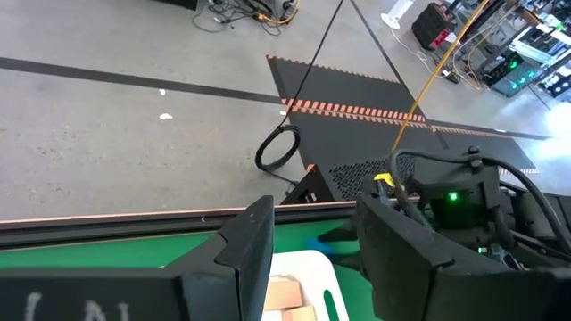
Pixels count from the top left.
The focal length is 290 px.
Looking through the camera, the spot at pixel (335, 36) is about 2835mm away.
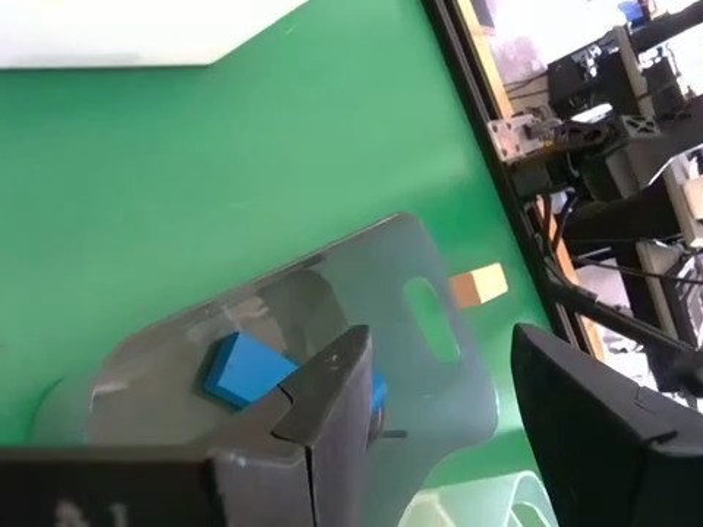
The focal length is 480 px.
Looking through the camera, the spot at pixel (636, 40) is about 889mm away.
